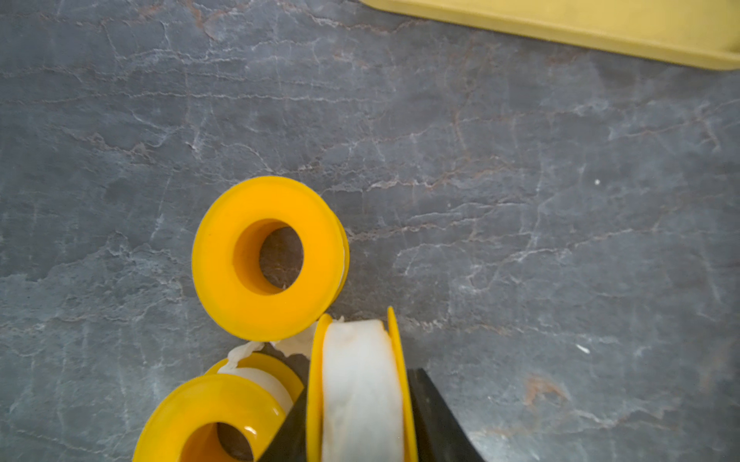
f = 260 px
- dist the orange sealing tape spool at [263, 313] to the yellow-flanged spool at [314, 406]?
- 4.0 centimetres
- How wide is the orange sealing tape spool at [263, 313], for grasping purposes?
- 5.8 centimetres
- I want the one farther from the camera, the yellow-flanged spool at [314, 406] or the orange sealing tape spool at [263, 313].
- the orange sealing tape spool
